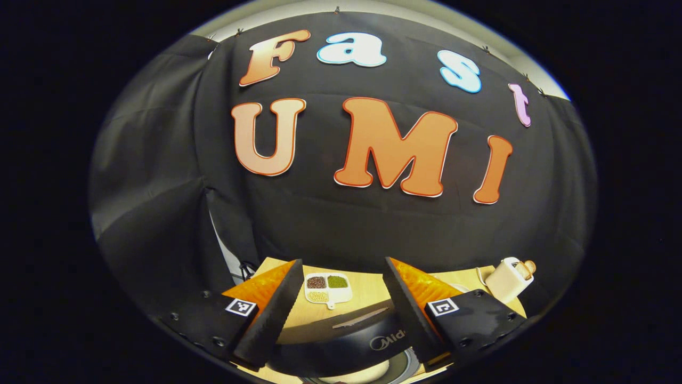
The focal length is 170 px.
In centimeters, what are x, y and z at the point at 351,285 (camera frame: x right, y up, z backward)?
(4.4, -37.9, -55.0)

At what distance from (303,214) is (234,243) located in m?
0.526

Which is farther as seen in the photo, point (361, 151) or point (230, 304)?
point (361, 151)

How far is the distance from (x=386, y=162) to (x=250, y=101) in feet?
1.747

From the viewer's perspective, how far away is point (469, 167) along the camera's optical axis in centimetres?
44.1

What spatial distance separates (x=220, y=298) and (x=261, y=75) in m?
0.697

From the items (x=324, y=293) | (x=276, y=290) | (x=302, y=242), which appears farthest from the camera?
(x=302, y=242)

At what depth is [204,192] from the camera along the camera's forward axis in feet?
2.019

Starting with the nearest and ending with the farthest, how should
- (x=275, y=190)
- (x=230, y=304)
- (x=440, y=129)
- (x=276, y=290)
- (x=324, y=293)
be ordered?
(x=230, y=304) < (x=276, y=290) < (x=440, y=129) < (x=324, y=293) < (x=275, y=190)

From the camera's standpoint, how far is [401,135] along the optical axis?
17.33 inches

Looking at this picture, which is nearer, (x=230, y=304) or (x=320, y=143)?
(x=230, y=304)

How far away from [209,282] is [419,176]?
3.764 feet

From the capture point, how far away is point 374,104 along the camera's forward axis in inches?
16.40

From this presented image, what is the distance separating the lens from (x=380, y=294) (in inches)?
19.78

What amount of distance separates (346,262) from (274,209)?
1.237 ft

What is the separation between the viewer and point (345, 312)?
41.7cm

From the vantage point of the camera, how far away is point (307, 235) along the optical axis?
2.095 ft

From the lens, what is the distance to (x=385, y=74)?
381mm

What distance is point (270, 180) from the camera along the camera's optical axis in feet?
1.891

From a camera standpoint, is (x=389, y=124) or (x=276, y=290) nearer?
(x=276, y=290)

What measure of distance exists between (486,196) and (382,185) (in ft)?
1.367

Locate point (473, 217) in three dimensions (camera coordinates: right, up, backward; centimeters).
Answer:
(50.8, -9.4, -49.8)

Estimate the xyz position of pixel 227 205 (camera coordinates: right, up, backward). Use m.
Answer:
(-0.547, -0.053, -0.700)
